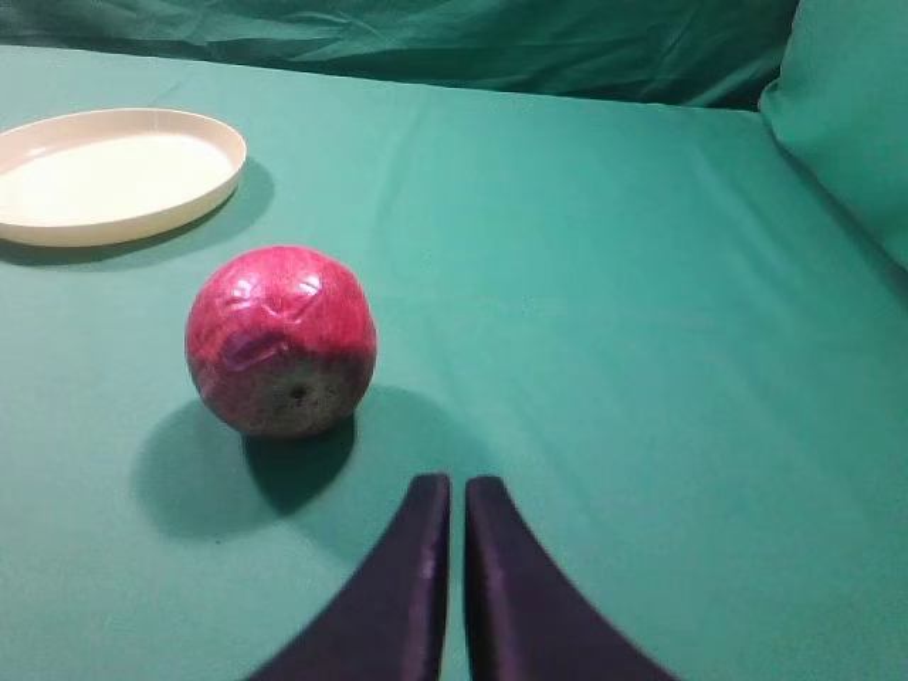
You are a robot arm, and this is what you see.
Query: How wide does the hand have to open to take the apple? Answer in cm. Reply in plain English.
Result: I'd estimate 7.4 cm.
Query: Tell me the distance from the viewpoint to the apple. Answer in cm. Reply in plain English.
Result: The depth is 26.7 cm.
